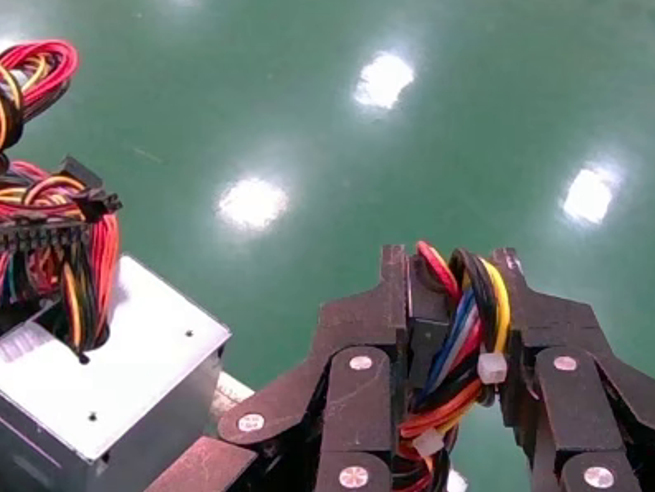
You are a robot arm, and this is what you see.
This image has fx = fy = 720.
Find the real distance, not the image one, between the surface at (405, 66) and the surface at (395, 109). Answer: Roughly 24cm in a straight line.
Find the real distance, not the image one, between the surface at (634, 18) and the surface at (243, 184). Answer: Roughly 222cm in a straight line.
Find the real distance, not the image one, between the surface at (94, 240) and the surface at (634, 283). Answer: Roughly 193cm in a straight line.
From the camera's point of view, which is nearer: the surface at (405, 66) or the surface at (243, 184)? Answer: Going with the surface at (243, 184).
